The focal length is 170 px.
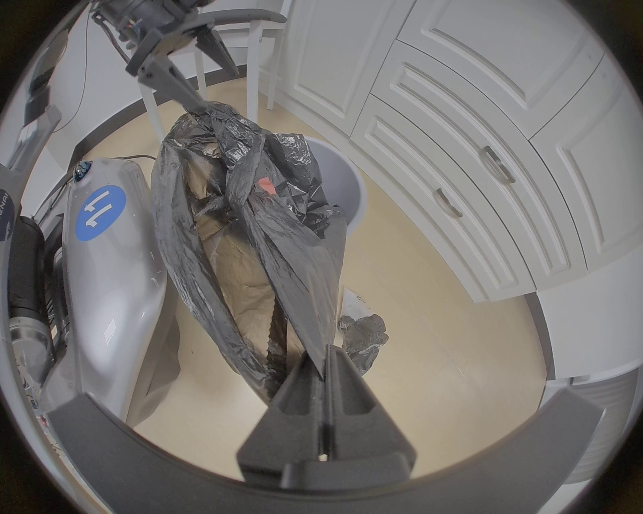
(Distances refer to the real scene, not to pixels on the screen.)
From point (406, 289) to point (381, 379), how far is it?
26.7cm

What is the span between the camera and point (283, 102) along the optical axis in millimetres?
651

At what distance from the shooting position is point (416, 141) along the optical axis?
39.8 centimetres

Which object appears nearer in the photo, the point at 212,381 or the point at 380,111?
the point at 212,381

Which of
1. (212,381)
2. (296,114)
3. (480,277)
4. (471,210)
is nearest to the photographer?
(212,381)

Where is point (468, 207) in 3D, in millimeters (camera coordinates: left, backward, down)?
(-418, -394, -140)

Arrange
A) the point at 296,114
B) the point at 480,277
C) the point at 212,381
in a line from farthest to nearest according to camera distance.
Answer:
1. the point at 296,114
2. the point at 480,277
3. the point at 212,381

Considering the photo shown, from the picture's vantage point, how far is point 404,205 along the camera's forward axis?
22.65 inches

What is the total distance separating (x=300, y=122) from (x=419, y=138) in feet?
1.74

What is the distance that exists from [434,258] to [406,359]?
14.20 inches

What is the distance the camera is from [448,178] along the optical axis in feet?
1.29

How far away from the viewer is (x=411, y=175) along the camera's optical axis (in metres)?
0.48

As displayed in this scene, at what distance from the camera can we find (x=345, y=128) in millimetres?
537

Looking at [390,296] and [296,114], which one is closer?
[390,296]

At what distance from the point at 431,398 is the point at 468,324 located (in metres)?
0.30

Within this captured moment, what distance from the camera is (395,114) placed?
0.39m

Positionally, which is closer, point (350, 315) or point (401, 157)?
point (350, 315)

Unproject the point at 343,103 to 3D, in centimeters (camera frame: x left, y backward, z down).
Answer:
(-7.5, -47.1, -52.4)

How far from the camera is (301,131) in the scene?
0.63 m

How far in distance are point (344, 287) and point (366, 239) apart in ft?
0.56

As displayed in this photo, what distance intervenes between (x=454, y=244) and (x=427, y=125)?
0.38m

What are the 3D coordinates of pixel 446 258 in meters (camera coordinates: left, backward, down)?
(-0.460, -0.553, 0.005)

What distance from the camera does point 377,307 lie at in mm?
449
